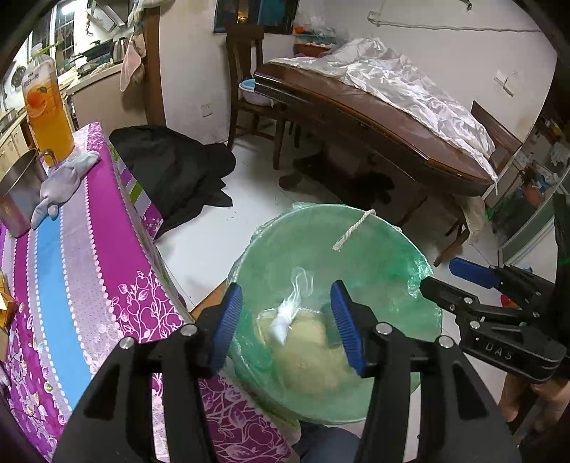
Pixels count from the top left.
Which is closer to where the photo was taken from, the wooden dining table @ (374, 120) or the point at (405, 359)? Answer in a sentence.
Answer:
Measured from the camera, the closer of the wooden dining table @ (374, 120) and the point at (405, 359) is the point at (405, 359).
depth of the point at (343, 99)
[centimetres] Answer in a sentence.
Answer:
Relative to the camera, the point at (343, 99) sits at a depth of 51.0 centimetres.
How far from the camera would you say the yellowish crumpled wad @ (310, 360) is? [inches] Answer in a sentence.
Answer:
Seen from the camera, the yellowish crumpled wad @ (310, 360) lies at a depth of 11.0 inches.
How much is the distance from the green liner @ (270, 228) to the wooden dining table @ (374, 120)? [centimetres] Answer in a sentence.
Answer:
The green liner @ (270, 228) and the wooden dining table @ (374, 120) sit about 41.5 centimetres from each other.
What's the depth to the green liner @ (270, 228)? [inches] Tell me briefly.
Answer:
The green liner @ (270, 228) is at a depth of 9.3 inches.
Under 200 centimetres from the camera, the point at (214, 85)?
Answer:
Yep.
